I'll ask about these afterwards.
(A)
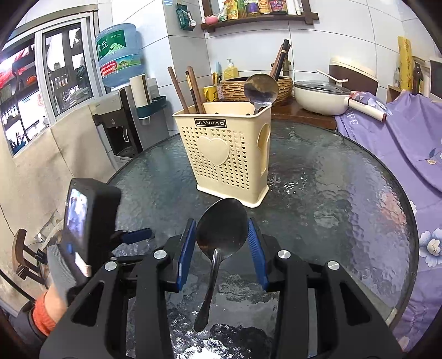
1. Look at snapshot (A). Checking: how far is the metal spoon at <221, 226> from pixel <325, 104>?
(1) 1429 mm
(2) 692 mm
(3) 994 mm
2
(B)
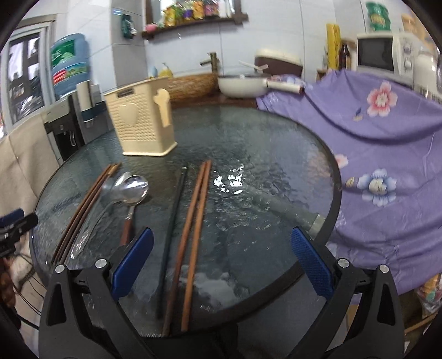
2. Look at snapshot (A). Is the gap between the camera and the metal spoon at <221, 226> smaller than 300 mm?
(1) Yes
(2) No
1
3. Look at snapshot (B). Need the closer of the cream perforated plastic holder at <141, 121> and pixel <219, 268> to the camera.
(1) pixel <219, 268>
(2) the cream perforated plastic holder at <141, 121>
1
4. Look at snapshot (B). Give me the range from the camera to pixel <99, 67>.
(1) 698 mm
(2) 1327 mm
1
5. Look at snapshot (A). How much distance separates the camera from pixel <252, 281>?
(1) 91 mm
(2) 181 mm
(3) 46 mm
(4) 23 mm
2
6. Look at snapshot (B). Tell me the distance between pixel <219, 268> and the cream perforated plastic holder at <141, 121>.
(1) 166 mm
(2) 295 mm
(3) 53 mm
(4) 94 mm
2
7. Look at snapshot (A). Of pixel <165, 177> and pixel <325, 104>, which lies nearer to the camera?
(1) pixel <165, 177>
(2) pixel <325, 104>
1
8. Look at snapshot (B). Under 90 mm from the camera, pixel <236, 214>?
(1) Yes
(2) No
2
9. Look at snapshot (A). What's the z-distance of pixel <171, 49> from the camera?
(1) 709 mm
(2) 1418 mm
1
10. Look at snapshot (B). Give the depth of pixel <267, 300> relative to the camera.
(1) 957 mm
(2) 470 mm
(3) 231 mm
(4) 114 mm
4
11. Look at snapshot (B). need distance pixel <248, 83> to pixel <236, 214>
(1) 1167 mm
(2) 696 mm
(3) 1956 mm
2
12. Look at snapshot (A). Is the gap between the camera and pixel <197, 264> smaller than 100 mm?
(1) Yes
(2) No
2
